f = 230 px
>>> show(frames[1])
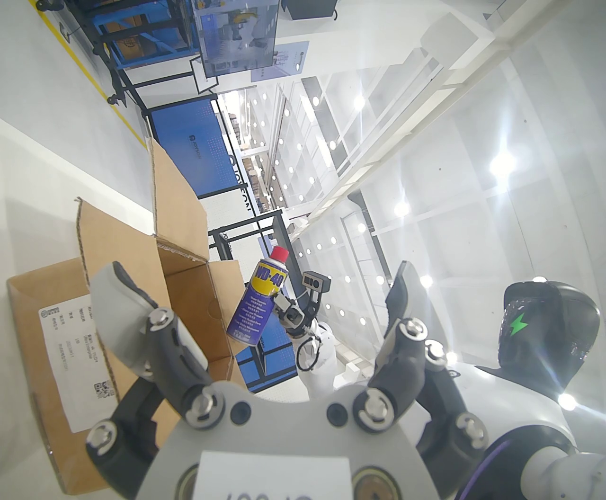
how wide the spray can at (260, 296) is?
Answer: 2.3 inches.
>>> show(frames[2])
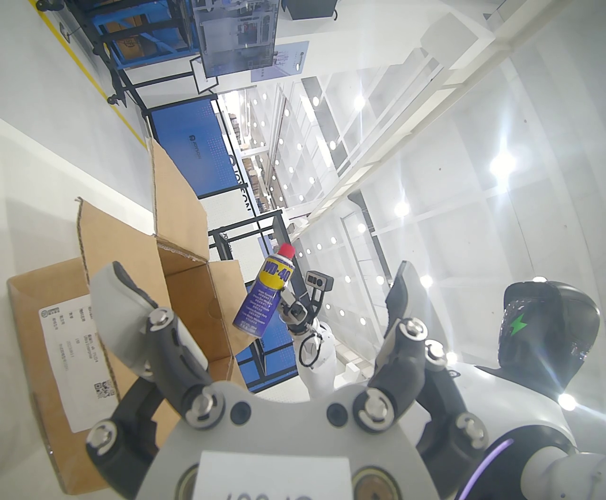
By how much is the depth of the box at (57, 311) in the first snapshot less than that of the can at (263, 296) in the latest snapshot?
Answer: 9.3 inches.
